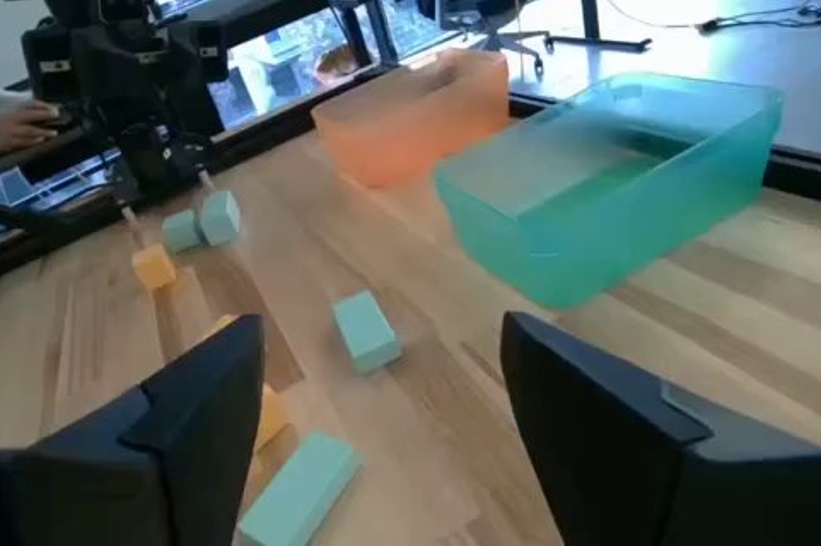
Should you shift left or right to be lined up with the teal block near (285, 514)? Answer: left
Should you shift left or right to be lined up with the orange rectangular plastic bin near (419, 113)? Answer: right
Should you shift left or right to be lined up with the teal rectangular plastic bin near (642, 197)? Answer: right
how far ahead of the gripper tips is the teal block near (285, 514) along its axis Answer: about 10.3 cm
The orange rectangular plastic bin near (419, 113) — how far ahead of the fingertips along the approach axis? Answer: about 43.6 cm
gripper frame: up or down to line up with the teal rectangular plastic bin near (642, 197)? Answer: down
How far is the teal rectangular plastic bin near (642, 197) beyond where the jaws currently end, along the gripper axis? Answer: about 19.9 cm
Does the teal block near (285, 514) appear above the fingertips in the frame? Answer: no
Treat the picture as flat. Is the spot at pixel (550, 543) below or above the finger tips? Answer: below
